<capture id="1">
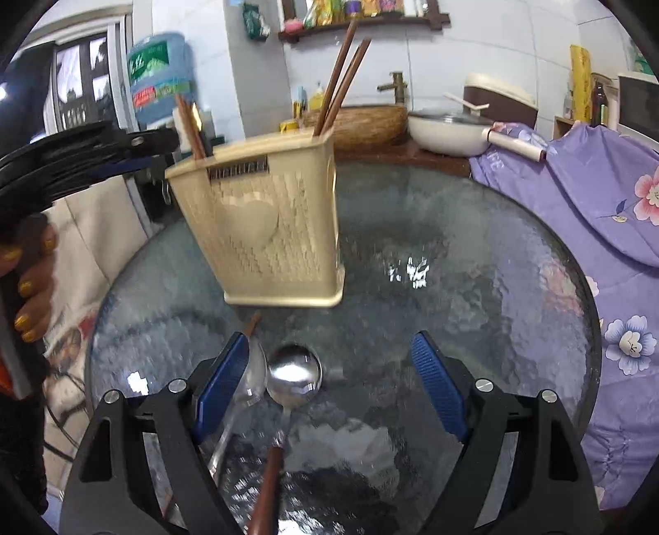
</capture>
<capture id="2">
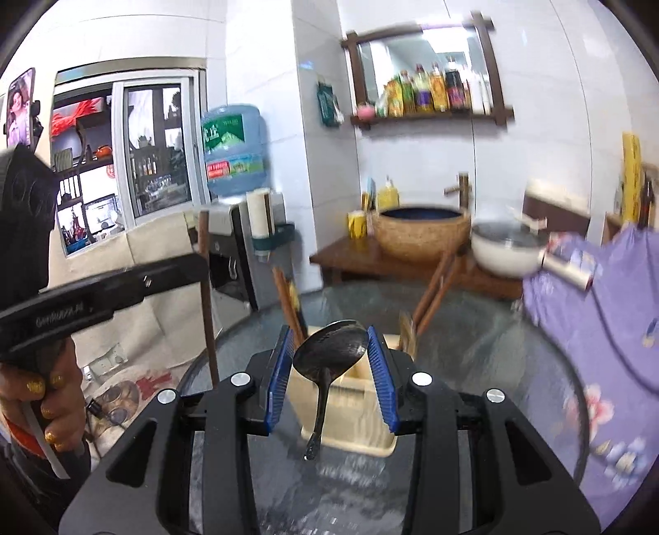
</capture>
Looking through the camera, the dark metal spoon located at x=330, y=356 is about 11.6 centimeters away.
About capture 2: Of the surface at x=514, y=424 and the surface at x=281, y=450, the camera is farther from the surface at x=281, y=450.
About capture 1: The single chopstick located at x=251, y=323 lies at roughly 24.7 centimeters from the camera.
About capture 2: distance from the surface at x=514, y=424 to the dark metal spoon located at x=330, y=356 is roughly 8.7 centimeters
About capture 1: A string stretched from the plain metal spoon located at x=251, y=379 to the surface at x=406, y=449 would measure 12.9 centimeters.
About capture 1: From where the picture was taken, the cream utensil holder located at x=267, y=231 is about 20.4 centimeters away.
